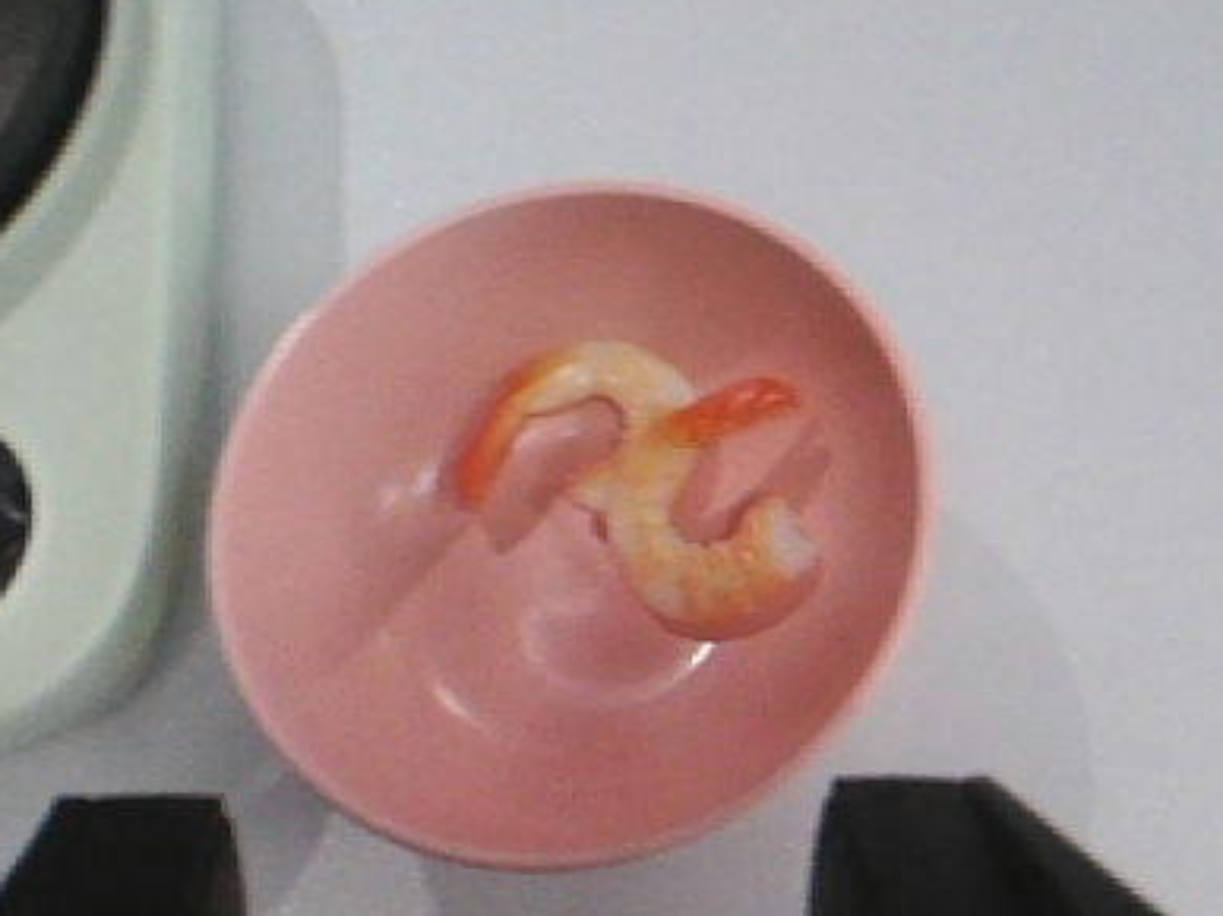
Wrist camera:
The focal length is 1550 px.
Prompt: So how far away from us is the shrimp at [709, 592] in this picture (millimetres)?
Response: 316

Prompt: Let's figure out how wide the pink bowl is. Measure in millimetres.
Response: 133

